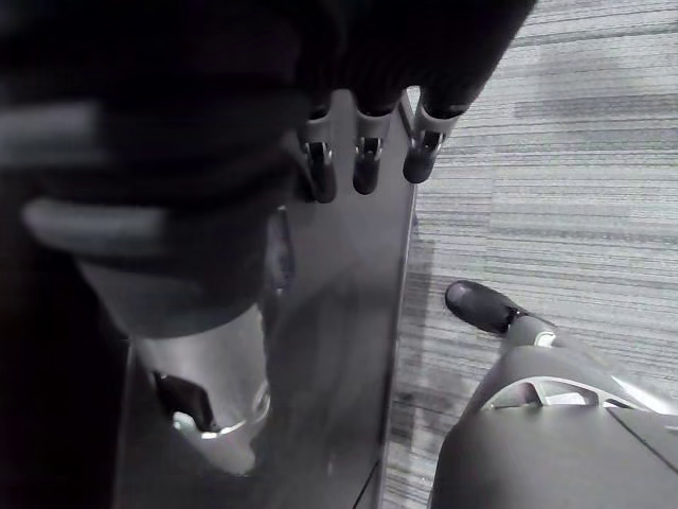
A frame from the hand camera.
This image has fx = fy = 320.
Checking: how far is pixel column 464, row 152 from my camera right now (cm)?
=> 62.5 cm
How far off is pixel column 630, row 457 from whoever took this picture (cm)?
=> 14.9 cm
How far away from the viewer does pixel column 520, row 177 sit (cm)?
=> 57.9 cm
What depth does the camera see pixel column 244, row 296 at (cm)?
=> 6.9 cm
